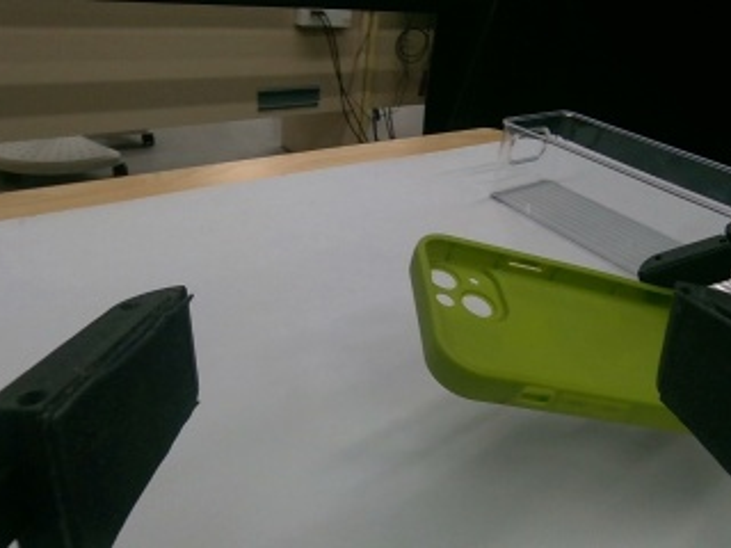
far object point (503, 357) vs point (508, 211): point (508, 211)
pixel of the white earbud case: not visible
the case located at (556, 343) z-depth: 18.8cm
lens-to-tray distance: 42.9cm
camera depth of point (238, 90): 146.5cm
